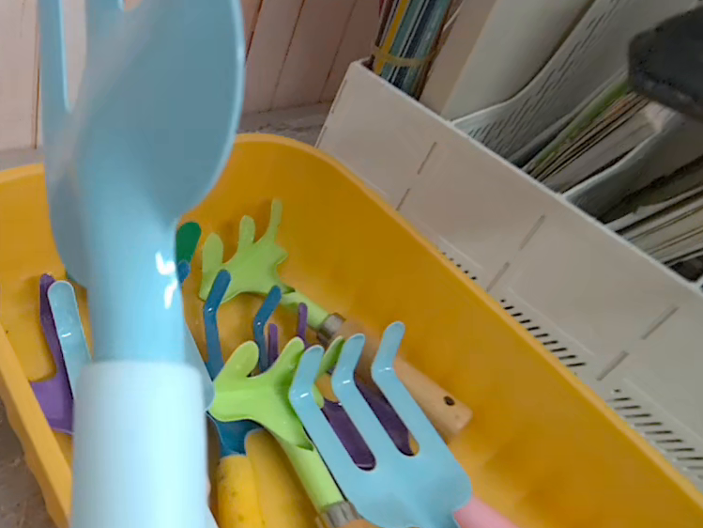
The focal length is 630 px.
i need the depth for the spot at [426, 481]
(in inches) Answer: 12.3 inches
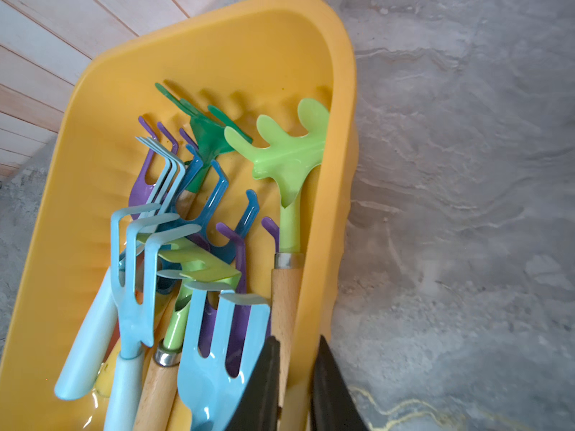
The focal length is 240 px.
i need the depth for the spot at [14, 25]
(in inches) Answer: 11.0 inches
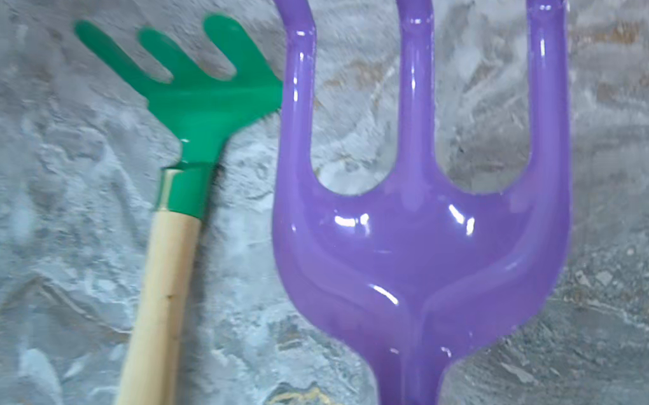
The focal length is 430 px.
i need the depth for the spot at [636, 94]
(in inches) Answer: 5.6 inches
